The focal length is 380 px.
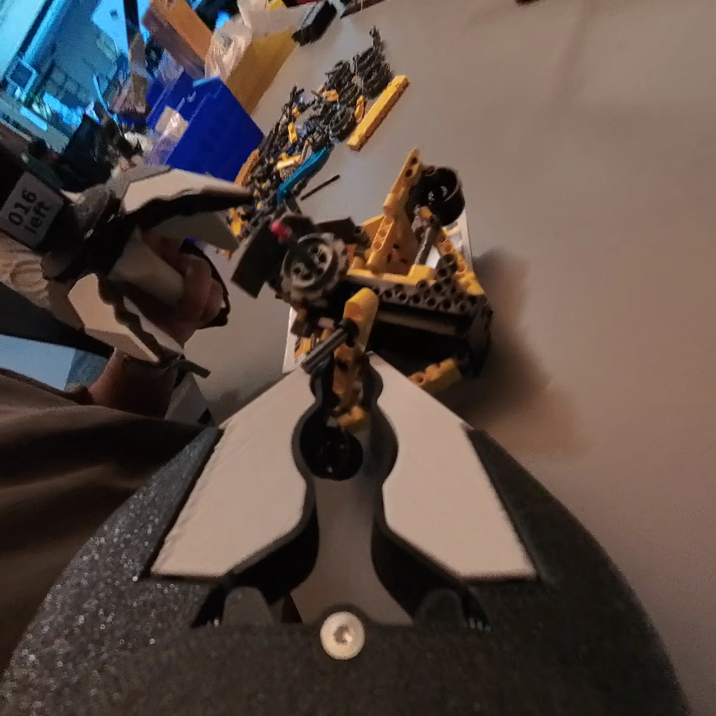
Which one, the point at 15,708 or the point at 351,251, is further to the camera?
the point at 351,251

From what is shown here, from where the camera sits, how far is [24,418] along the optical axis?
0.26 m

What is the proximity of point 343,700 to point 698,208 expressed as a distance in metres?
0.26

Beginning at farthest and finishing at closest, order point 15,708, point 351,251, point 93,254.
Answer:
1. point 93,254
2. point 351,251
3. point 15,708

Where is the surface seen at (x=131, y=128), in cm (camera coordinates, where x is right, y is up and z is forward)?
(-130.1, 129.2, 231.0)

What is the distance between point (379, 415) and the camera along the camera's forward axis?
0.10m

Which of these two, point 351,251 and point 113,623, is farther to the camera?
point 351,251

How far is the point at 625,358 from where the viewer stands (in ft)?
0.62

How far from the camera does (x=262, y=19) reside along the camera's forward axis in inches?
32.44

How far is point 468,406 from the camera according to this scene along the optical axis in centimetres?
23.0

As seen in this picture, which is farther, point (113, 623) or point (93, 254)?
point (93, 254)

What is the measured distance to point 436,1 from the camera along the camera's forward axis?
0.50 metres

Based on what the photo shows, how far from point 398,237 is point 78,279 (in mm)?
203

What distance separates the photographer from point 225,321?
35.0 cm

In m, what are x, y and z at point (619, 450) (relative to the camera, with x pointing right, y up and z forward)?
(0.119, -0.043, 0.173)

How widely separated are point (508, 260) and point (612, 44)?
17.3 cm

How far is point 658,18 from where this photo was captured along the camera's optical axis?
0.27 metres

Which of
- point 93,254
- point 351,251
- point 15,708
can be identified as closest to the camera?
point 15,708

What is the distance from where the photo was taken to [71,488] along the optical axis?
0.811ft

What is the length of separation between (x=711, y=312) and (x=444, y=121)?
293 mm

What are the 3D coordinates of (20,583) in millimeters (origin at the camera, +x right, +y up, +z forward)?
(-183, -123, 193)

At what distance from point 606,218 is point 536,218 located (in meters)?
0.04

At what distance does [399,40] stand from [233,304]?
393 millimetres
